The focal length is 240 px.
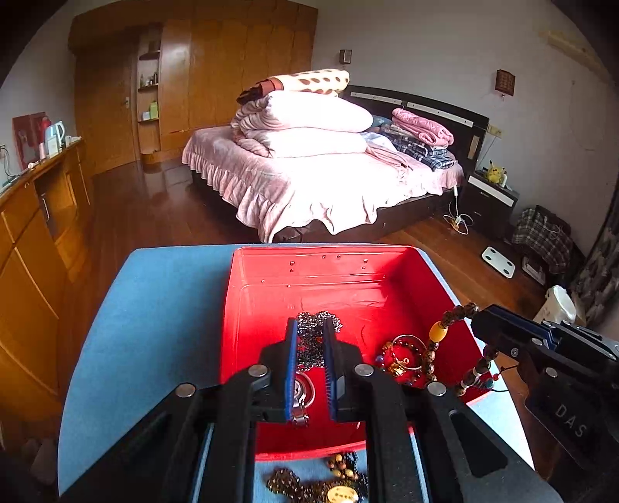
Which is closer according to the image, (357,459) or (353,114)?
(357,459)

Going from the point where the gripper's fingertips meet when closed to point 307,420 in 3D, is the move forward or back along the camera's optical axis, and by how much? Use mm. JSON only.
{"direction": "forward", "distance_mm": 53}

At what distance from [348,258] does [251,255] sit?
0.125m

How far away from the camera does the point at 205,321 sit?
265mm

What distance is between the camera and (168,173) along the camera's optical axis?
7.127 ft

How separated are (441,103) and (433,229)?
4.616ft

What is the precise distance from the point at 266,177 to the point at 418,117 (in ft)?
4.088

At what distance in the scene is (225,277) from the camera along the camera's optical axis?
32.5 centimetres

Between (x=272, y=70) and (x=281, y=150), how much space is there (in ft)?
9.110

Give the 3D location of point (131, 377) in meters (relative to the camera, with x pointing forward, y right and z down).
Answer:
(0.187, -0.199, 0.128)

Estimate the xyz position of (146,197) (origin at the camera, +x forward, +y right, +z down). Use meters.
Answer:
(1.697, -1.455, -0.593)

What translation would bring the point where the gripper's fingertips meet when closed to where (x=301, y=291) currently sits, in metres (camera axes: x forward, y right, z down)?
(0.189, -0.010, 0.002)

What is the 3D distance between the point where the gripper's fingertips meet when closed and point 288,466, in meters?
0.146

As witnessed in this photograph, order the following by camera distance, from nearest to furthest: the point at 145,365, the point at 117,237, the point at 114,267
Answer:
the point at 145,365
the point at 114,267
the point at 117,237

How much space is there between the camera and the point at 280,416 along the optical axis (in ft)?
0.212

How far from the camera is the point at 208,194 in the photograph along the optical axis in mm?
1768

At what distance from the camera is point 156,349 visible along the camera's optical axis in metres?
0.223

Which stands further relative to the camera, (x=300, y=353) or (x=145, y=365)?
(x=145, y=365)

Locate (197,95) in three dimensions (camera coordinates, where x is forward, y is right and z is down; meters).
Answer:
(2.199, -1.422, -2.123)

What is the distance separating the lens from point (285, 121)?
2.849 ft

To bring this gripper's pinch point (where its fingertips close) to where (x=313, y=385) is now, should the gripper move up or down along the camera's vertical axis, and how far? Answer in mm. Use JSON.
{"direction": "down", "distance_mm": 88}

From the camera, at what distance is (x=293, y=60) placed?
8.377ft

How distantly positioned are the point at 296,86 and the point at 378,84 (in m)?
2.119

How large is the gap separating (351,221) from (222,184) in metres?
0.719

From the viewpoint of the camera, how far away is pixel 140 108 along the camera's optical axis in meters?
1.973

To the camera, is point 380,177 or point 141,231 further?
point 141,231

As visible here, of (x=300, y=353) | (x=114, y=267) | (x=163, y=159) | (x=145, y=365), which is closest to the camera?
(x=300, y=353)
